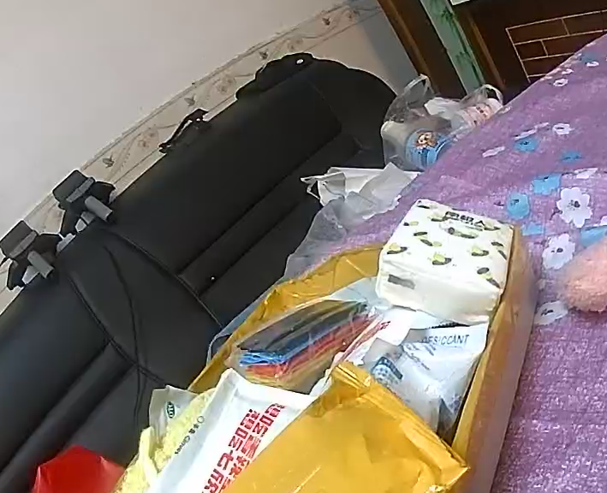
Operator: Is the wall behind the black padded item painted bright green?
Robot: No, it's a pale, whitish colour.
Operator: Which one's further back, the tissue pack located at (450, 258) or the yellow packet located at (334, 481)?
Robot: The tissue pack.
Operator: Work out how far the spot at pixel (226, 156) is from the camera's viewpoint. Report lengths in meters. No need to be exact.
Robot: Around 1.3 meters.
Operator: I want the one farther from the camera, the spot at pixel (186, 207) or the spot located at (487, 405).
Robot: The spot at pixel (186, 207).
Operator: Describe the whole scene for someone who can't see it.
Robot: A box full of mixed packets and wrappers sits at the edge of a purple cloth printed with white and blue flowers. Next to it is a large black padded item, which stands near a pale wall with a decorative border. A clear plastic bag with things inside lies further back on the cloth.
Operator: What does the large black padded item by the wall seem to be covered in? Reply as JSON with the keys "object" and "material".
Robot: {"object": "large black padded item", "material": "leather or imitation leather"}
